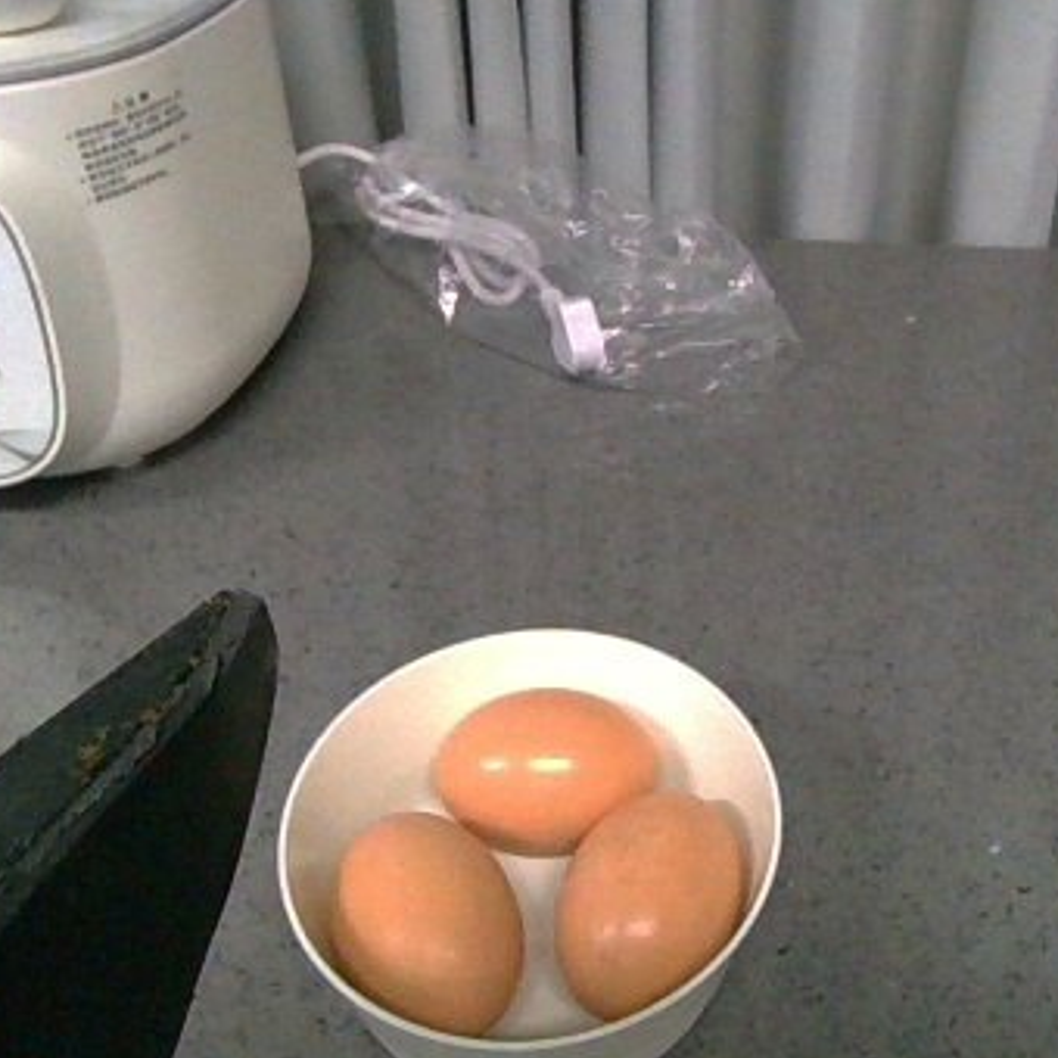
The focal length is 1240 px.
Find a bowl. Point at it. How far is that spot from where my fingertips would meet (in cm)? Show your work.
Where the fingertips would meet: at (752, 633), depth ≈ 10.0 cm
Bowl: at (365, 773), depth ≈ 31.9 cm
Ahead = object depth - fingertip depth = 31.9 - 10.0 = 21.9 cm
Right of the fingertips ≈ -8.3 cm
Down from the fingertips ≈ 8.6 cm
Straight-line distance = sqrt(ahead^2 + right^2 + down^2) = sqrt(21.9^2 + (-8.3)^2 + 8.6^2) = 24.9 cm
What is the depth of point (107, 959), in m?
0.076
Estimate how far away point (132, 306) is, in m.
0.432
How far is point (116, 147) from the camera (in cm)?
41.1
